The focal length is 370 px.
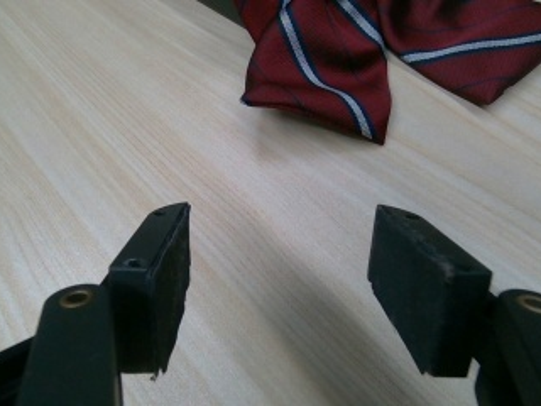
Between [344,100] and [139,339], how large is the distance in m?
0.118

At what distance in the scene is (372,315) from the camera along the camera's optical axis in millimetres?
130

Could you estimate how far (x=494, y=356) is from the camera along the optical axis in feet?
0.218

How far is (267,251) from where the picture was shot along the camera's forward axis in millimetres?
143

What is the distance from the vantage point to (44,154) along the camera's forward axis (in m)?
0.172

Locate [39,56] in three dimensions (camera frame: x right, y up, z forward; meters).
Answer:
(-0.132, 0.084, 0.200)

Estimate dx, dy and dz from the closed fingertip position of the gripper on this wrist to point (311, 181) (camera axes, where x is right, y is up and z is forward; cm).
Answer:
(1.6, 1.5, 4.0)

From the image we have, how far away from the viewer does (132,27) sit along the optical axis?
20.0 cm

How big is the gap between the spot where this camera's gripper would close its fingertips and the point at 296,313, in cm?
4.0

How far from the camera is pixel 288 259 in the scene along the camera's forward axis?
141 mm

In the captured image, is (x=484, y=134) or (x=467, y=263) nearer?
(x=467, y=263)

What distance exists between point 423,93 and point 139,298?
5.81 inches

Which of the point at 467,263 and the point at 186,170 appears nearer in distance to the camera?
the point at 467,263

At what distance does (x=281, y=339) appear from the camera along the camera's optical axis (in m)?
0.130

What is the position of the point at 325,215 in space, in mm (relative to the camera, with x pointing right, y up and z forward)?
(21, -5, 146)

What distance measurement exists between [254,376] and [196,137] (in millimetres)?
102

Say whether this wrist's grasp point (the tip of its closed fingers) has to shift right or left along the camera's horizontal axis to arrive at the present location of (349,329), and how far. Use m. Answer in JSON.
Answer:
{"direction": "right", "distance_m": 0.026}

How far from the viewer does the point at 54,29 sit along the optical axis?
207 millimetres

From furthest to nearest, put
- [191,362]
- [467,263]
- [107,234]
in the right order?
[107,234] > [191,362] > [467,263]

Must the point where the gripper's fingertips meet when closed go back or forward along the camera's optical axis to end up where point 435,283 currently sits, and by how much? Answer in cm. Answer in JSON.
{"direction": "back", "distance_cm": 4.0}

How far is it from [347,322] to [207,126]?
10.3cm

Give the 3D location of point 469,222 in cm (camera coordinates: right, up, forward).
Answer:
(7.2, -0.7, 13.9)

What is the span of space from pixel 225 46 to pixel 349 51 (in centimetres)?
6.4

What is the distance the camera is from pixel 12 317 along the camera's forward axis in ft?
0.463

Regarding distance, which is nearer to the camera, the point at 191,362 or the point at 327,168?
the point at 191,362

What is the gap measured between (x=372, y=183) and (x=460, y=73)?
61mm

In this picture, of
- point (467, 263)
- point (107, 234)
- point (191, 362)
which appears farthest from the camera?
point (107, 234)
